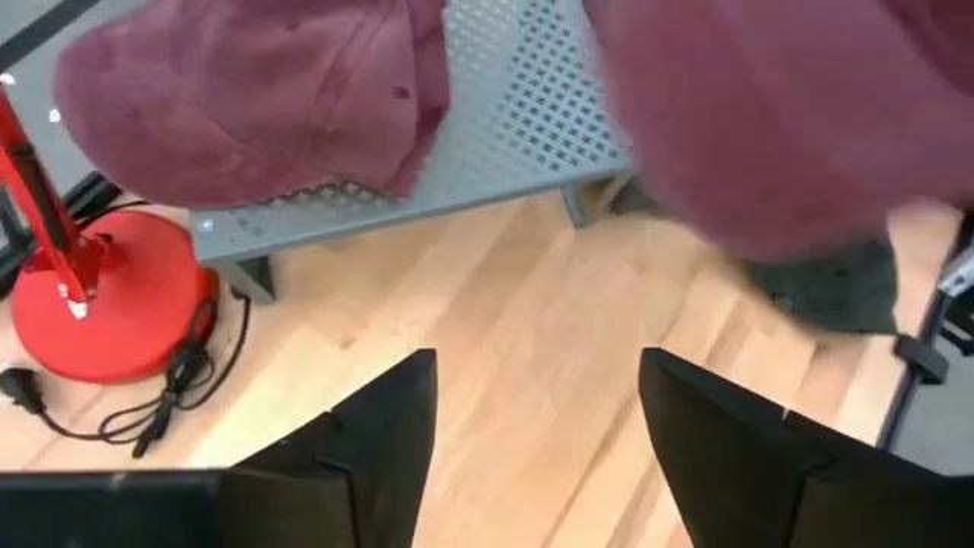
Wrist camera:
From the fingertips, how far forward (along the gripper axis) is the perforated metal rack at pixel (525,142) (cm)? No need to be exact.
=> 28
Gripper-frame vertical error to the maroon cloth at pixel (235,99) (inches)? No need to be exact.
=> 2 up
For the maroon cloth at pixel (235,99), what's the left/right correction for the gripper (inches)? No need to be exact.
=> 6 left
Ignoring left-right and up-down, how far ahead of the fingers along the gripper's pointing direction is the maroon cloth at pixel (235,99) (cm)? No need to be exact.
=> 19
